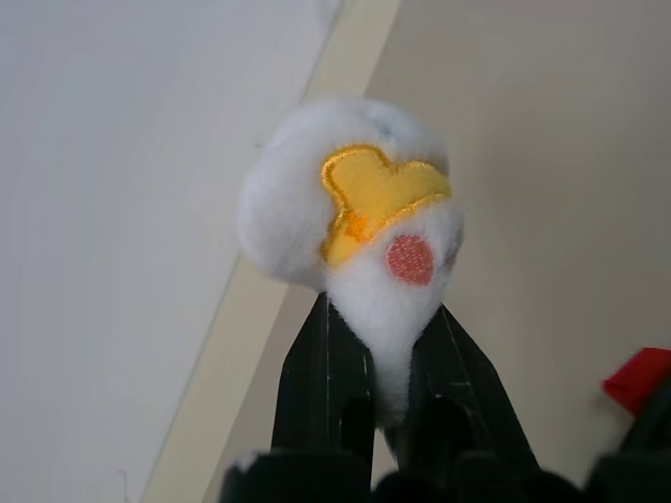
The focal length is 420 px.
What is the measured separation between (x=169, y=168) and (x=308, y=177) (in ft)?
1.214

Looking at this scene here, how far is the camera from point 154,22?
375 mm

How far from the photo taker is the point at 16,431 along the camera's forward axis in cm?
40.8

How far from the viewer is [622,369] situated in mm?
131

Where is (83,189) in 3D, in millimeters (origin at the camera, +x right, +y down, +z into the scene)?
(-236, -60, 383)

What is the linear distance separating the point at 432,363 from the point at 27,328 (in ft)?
1.494

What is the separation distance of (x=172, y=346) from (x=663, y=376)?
1.383ft

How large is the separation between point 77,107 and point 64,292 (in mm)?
175

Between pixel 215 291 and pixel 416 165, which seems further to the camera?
pixel 215 291

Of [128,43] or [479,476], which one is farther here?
[128,43]

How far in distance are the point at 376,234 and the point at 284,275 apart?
21 millimetres

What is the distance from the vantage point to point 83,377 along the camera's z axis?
1.363 ft

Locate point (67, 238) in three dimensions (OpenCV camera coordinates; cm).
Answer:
(-25.3, -1.4, 38.7)

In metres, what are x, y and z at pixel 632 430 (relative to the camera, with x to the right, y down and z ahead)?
(0.089, 0.053, 0.122)

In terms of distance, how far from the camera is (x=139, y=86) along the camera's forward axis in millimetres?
381

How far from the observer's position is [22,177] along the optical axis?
0.367 m

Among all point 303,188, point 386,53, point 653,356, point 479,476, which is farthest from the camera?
point 386,53

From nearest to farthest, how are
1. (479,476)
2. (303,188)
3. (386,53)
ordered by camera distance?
(479,476) < (303,188) < (386,53)

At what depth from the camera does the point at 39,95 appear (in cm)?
35.9

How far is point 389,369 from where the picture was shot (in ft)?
0.216

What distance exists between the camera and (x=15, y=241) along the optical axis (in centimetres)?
37.6

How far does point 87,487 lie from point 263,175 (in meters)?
0.519

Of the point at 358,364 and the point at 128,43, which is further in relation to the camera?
the point at 128,43
